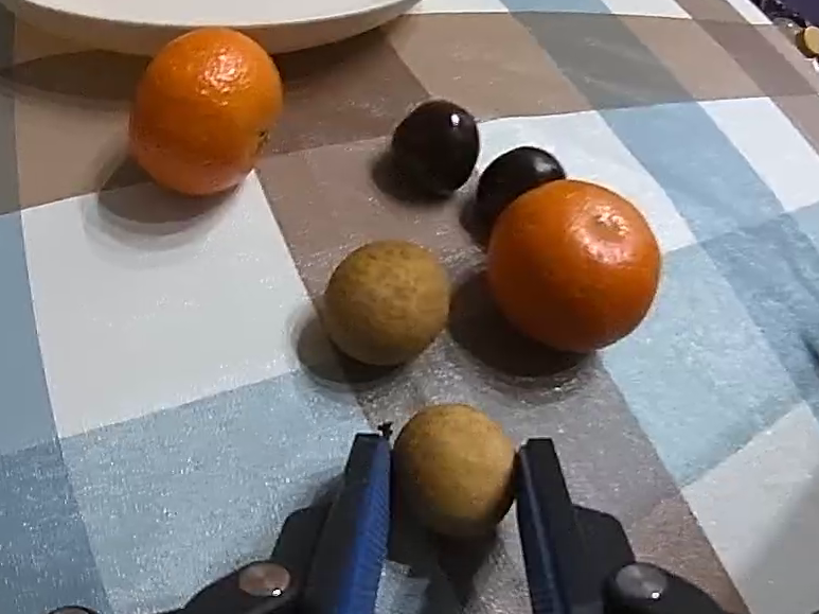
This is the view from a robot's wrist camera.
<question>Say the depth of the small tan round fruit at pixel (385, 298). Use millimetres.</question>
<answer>132 millimetres.</answer>
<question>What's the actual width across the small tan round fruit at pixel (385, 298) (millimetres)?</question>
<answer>26 millimetres.</answer>
